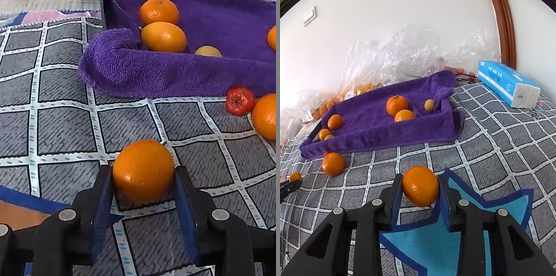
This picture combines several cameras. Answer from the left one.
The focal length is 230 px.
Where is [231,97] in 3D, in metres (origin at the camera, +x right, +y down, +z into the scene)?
(0.073, -0.030, 0.166)

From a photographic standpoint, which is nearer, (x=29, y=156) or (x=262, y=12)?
(x=29, y=156)

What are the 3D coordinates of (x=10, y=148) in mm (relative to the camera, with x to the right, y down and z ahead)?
(-75, 8, 120)

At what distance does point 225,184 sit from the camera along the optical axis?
5.23 inches

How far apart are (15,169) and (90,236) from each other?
70mm

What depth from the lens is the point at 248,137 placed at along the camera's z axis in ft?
0.521

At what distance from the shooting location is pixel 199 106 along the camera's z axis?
170 millimetres

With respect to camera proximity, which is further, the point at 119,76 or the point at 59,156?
the point at 119,76

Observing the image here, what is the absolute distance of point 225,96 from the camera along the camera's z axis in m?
0.176

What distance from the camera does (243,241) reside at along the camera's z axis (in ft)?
0.211

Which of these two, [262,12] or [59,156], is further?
[262,12]

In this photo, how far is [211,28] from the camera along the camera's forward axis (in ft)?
0.810

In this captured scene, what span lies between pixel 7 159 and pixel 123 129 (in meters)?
0.075

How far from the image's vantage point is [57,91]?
147mm

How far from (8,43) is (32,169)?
0.464 feet

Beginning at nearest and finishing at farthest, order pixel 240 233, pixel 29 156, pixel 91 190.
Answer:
pixel 240 233 < pixel 91 190 < pixel 29 156

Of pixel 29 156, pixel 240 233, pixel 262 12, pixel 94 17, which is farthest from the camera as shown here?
pixel 262 12

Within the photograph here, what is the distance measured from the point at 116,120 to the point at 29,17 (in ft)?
0.574

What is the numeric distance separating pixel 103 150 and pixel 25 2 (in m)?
0.249

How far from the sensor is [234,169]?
0.140 meters

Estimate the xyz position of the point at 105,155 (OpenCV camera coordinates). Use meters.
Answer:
(-0.019, 0.011, 0.133)

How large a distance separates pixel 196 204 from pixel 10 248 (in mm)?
72

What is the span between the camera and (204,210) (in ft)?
0.273
